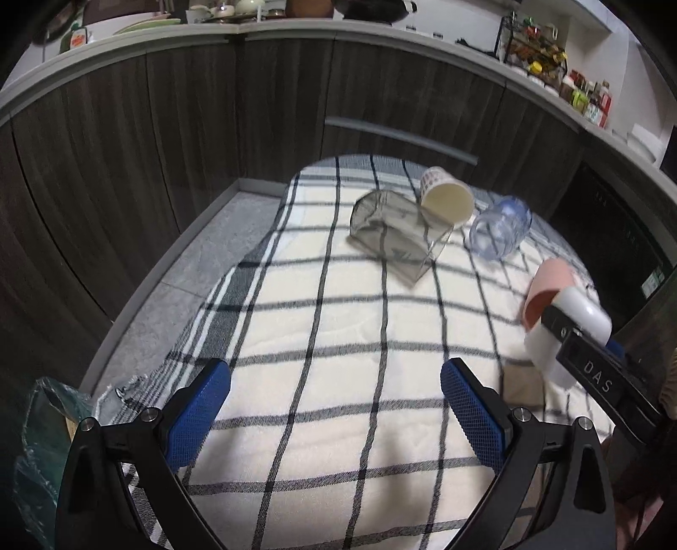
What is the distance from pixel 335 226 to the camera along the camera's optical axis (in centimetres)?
30.0

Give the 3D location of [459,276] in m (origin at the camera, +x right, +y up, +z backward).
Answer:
(0.143, 0.013, -0.275)

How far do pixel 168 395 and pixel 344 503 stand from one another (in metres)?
0.141

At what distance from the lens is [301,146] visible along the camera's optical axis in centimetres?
92.0

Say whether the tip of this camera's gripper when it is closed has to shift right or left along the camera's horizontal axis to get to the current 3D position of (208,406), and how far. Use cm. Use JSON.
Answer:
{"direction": "left", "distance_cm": 4.8}

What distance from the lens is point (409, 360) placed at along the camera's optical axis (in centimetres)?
20.2

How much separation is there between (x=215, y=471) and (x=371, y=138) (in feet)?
3.253

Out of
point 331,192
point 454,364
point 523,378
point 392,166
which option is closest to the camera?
point 454,364

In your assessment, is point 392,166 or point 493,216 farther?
point 392,166

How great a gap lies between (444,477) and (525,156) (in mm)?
1036

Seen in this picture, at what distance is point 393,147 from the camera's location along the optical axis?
33.00 inches

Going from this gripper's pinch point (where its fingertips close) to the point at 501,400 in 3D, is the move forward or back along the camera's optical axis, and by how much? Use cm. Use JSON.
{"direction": "back", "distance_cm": 5.9}

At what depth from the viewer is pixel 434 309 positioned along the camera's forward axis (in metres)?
0.240

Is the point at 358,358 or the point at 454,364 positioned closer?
the point at 454,364

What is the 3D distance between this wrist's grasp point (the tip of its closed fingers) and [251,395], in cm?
8.2

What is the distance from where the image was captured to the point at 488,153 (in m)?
0.738

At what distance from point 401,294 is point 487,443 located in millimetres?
189

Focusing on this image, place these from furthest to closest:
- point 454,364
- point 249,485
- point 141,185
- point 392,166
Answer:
1. point 141,185
2. point 392,166
3. point 249,485
4. point 454,364

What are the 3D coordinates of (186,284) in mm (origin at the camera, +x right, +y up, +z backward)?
(-511, 9, -792)

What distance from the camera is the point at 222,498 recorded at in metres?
0.114

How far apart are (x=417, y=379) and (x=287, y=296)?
0.132 m

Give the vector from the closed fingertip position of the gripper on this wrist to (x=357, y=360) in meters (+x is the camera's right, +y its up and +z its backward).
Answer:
(0.017, -0.022, -0.067)

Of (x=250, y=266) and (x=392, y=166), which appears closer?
(x=250, y=266)

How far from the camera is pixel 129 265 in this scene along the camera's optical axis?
0.589m

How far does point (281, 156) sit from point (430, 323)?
0.992 m

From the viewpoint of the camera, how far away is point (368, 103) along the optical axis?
2.410ft

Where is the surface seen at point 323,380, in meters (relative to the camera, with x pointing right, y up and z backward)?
(-0.008, -0.068, -0.183)
